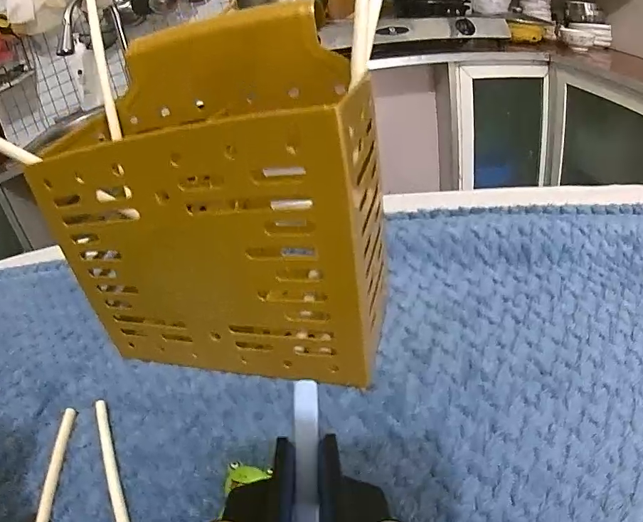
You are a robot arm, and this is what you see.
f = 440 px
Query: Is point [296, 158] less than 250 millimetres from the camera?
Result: Yes
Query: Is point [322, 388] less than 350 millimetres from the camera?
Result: Yes
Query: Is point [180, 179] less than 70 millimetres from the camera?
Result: No
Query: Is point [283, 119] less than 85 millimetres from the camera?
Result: No
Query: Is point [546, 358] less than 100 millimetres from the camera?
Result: No
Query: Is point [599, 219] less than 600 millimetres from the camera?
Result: Yes
